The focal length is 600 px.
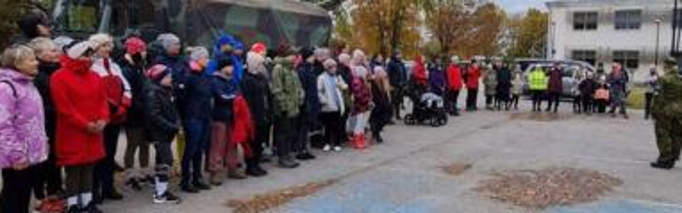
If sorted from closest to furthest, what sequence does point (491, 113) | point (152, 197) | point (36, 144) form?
point (36, 144) < point (152, 197) < point (491, 113)

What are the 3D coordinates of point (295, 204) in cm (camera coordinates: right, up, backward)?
(-44, -96, -603)

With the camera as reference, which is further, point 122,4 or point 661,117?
point 122,4

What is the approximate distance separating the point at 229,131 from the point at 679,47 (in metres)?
45.5

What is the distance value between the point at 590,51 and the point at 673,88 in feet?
138

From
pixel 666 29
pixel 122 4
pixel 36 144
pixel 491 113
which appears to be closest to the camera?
pixel 36 144

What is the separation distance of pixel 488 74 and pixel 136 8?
34.7 feet

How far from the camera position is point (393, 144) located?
10323 mm

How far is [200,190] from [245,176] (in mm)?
839

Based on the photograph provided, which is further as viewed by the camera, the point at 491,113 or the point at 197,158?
the point at 491,113

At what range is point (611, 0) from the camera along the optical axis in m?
45.7

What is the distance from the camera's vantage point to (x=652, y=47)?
44.0 metres

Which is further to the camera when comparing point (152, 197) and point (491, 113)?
point (491, 113)

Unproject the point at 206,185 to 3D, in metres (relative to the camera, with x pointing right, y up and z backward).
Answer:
(-1.45, -0.85, -6.73)

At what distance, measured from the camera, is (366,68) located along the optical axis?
1042cm

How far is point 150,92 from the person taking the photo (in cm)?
612

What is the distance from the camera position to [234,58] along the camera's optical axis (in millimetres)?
7112

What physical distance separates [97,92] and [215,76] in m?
1.58

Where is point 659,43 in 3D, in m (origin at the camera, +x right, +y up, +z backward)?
(24.15, 4.73, -43.81)

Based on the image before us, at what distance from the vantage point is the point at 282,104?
7872mm

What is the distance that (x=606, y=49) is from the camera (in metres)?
46.3

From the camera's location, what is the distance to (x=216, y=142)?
6.81 m

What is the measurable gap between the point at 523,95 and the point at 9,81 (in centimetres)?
2071
